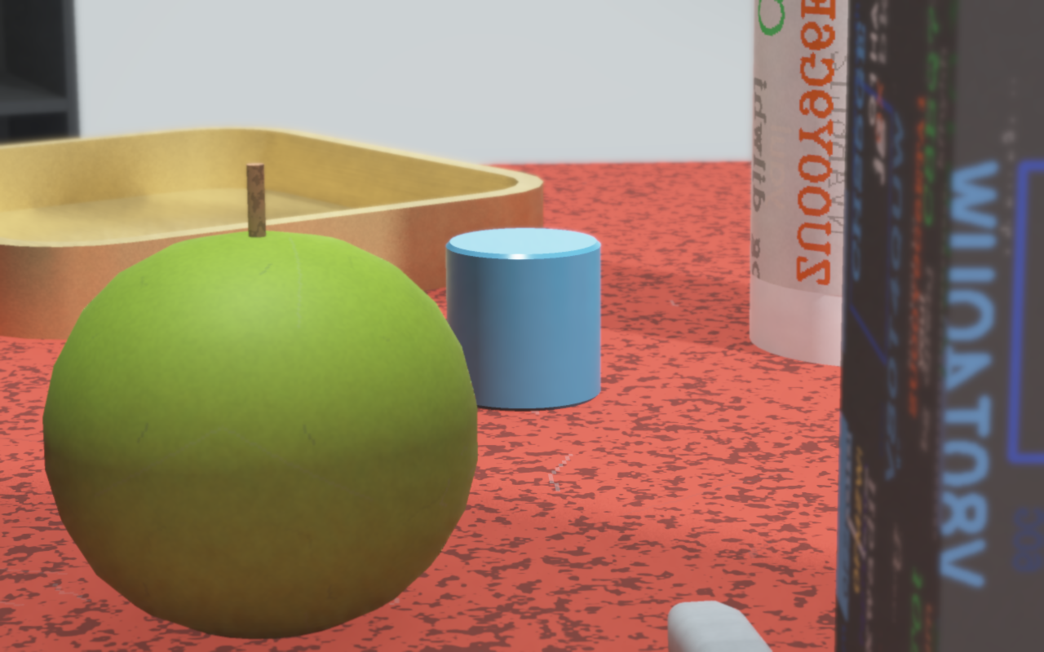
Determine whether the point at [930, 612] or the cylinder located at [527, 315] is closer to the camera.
point at [930, 612]
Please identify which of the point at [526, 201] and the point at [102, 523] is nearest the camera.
point at [102, 523]
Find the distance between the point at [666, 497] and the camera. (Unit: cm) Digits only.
42.3
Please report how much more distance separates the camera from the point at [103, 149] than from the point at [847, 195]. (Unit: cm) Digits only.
43.9
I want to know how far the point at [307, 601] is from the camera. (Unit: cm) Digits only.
33.5
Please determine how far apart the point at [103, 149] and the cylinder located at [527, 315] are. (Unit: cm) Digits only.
26.9
